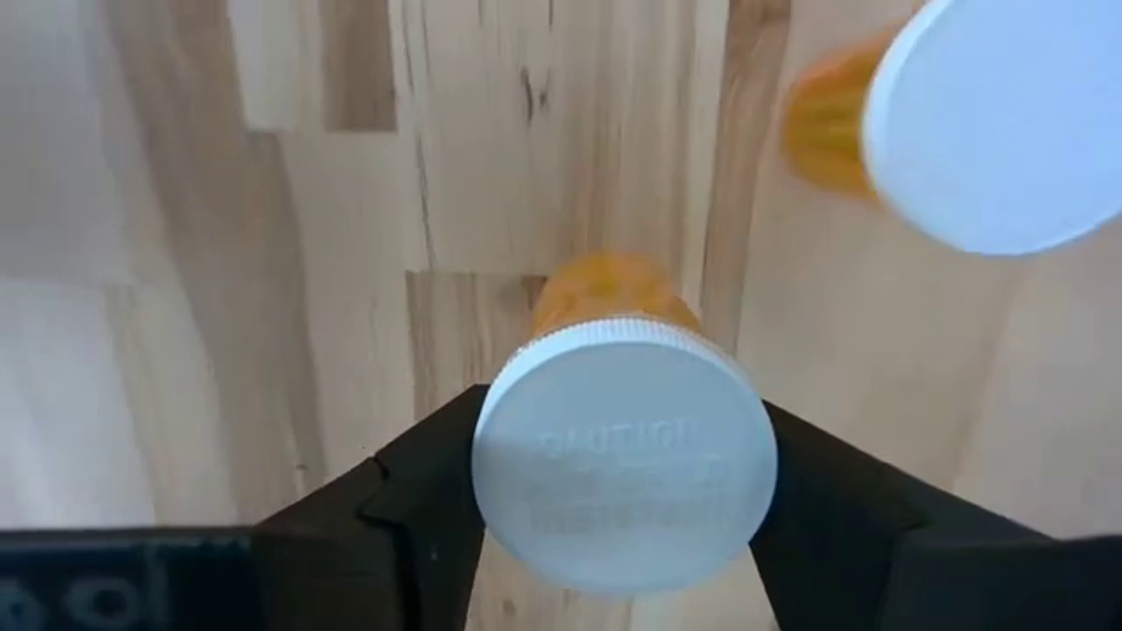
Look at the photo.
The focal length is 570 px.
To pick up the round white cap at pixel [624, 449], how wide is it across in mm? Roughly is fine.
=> My estimate is 43 millimeters.
